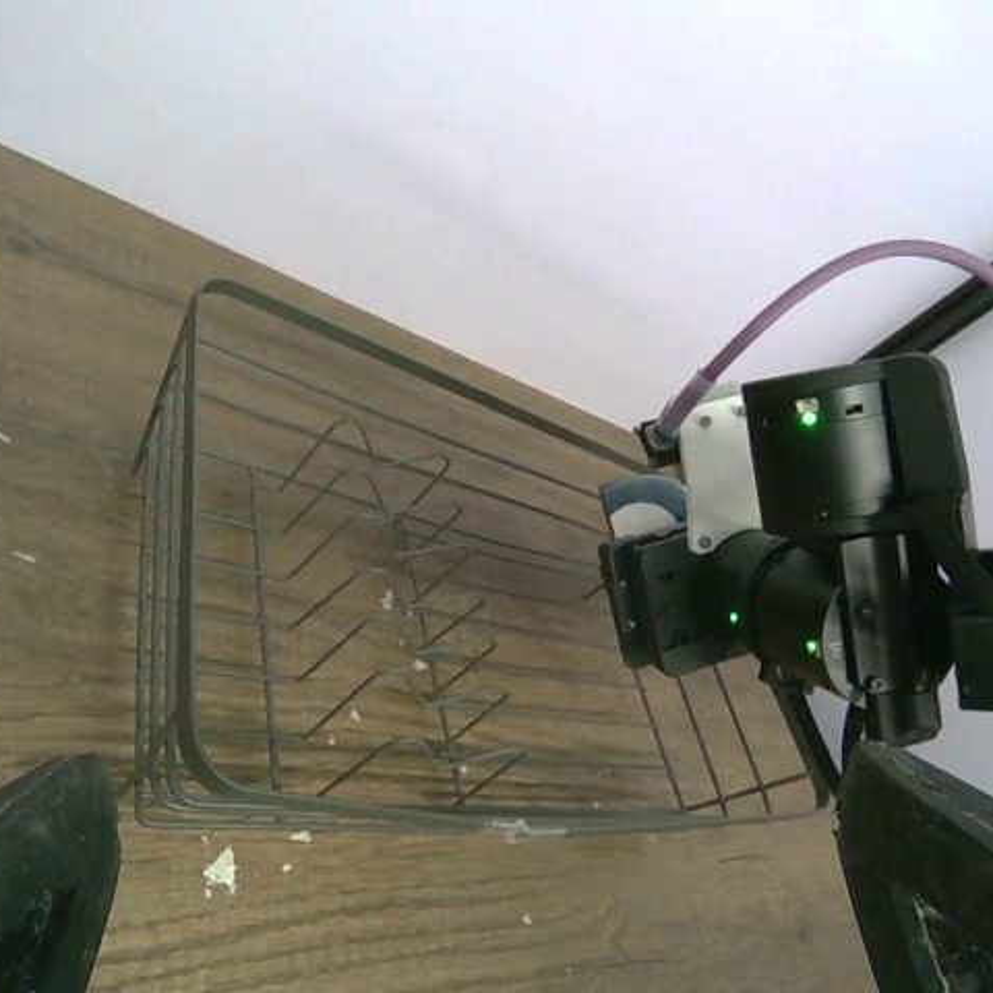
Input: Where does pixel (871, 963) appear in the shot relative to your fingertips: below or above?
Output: below
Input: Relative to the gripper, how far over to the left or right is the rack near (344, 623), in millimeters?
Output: left 76
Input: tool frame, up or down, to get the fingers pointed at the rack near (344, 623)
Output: down
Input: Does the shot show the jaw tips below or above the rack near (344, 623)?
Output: below
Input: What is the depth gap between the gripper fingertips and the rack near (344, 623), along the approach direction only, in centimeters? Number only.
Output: 32.8
